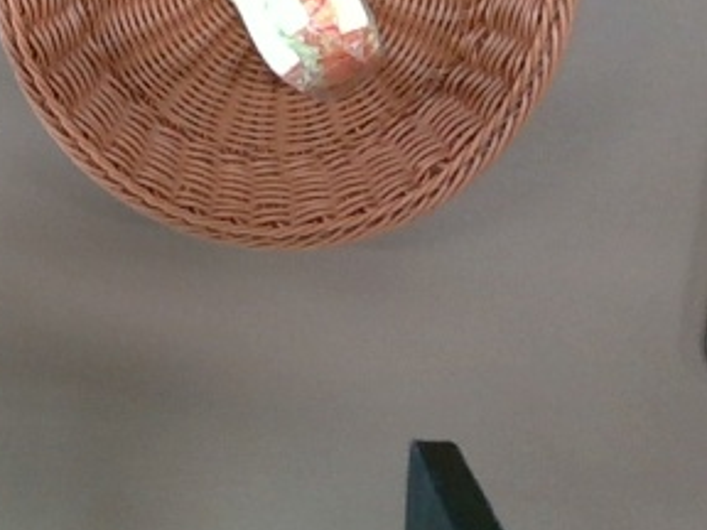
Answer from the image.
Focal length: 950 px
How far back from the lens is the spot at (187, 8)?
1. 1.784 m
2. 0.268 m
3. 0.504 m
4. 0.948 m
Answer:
3. 0.504 m
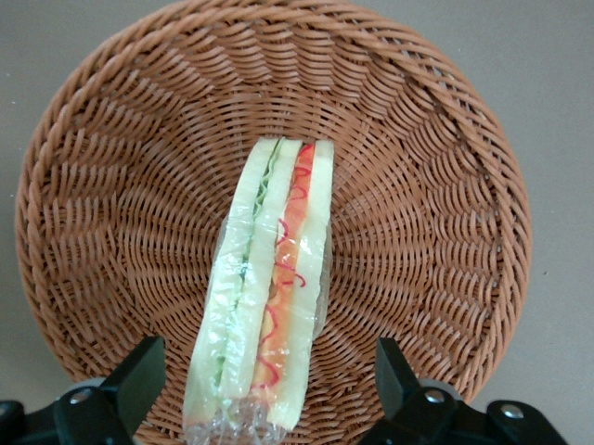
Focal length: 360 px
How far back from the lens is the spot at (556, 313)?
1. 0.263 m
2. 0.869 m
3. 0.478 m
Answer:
1. 0.263 m
